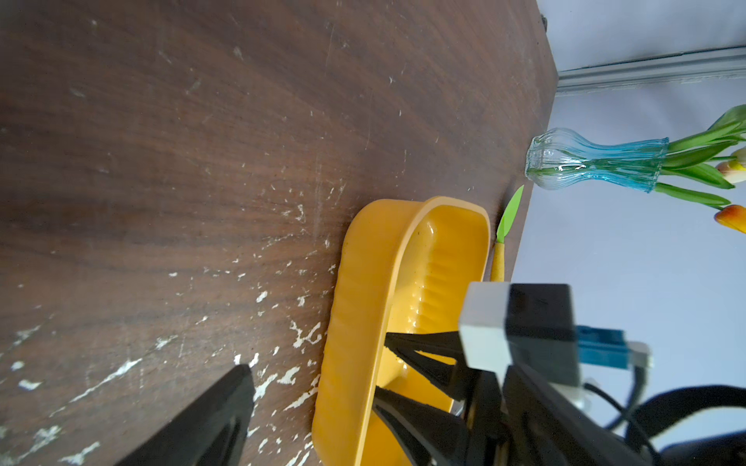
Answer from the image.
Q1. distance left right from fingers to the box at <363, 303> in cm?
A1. 0.8 left

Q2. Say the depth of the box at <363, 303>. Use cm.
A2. 17.3

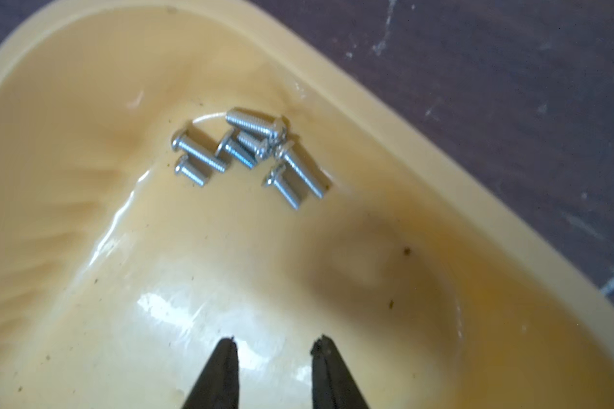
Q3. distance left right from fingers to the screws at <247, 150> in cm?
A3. 0.9 left

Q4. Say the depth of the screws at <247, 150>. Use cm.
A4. 12.6

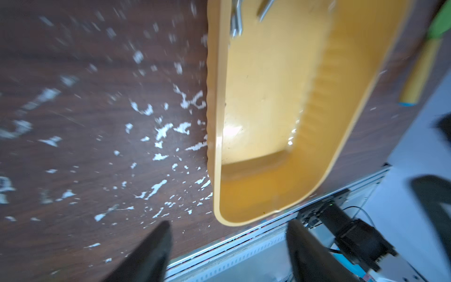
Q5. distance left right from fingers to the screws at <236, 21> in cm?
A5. 0.9 right

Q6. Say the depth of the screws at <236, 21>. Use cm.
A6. 14.1

